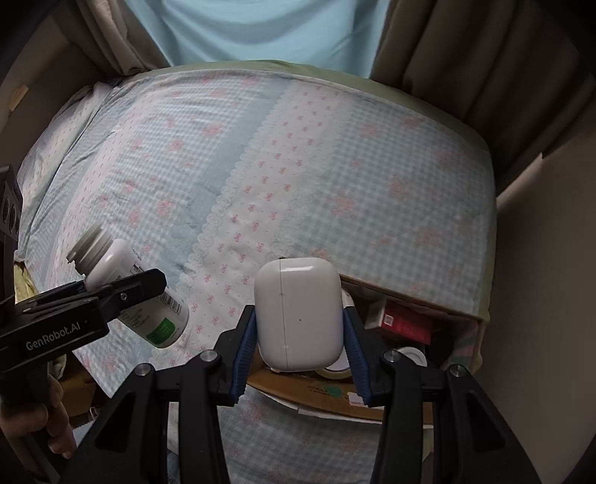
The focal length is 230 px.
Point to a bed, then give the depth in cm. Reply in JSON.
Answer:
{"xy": [299, 168], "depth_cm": 40.9}

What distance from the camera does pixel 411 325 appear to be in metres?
0.287

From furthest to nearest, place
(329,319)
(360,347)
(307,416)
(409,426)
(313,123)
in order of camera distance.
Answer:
(313,123) → (307,416) → (329,319) → (360,347) → (409,426)

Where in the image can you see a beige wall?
[541,280]

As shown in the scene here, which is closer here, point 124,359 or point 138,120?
point 124,359

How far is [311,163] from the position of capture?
1.346ft

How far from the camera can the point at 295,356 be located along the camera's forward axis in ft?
0.330

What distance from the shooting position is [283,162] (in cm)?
41.4

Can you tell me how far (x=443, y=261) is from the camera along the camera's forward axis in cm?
35.9

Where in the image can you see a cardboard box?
(334, 402)

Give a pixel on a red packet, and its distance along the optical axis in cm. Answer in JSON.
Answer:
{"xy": [405, 319], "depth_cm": 28.7}

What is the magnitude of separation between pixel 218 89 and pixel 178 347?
62.0 centimetres

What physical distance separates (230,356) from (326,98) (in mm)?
555

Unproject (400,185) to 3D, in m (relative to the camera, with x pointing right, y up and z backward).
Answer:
(0.191, 0.128, -0.393)

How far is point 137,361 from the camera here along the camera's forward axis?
1.069 feet

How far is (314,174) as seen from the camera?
15.93 inches

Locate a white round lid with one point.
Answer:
[409,354]

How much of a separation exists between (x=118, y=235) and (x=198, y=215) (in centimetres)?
20.5

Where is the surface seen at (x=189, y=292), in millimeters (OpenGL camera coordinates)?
(-189, -69, -361)

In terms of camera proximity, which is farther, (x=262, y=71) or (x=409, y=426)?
(x=262, y=71)

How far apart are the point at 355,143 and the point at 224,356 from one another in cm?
45.2

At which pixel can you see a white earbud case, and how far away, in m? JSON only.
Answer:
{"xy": [299, 313], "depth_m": 0.104}

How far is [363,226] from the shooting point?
378 mm
